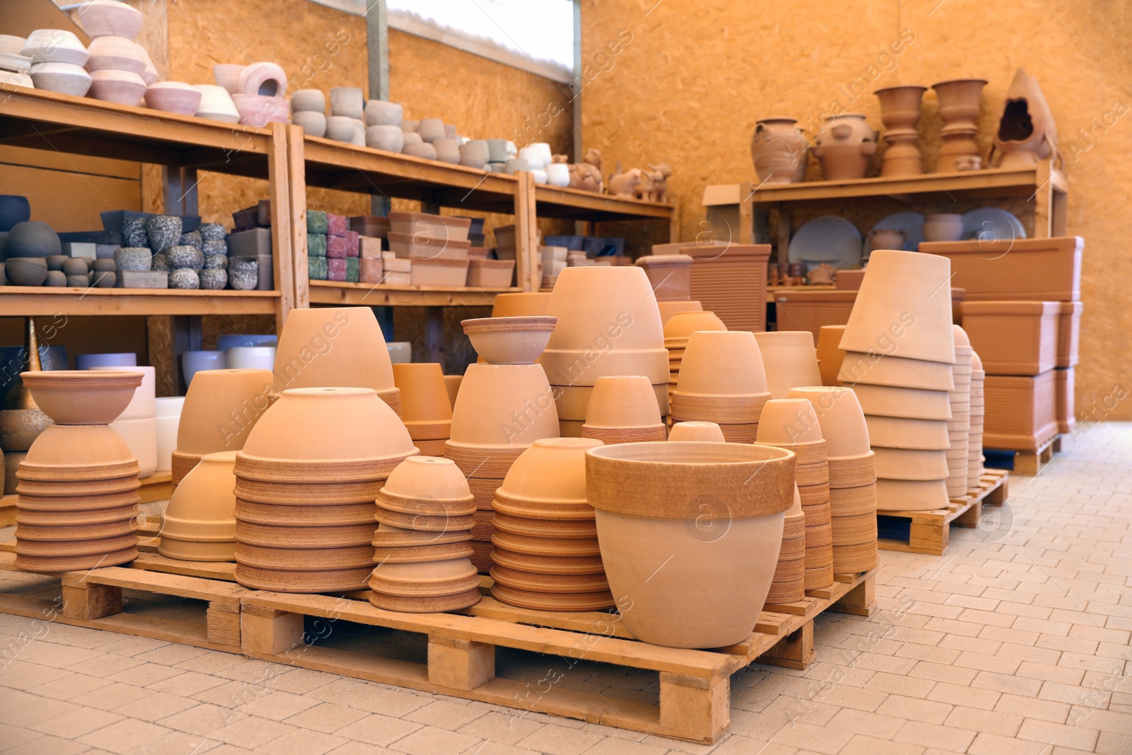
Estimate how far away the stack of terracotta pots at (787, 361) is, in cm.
386.1
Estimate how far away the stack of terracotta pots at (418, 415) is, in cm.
334.2
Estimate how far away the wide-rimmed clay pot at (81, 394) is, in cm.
297.9
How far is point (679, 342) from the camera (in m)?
3.805
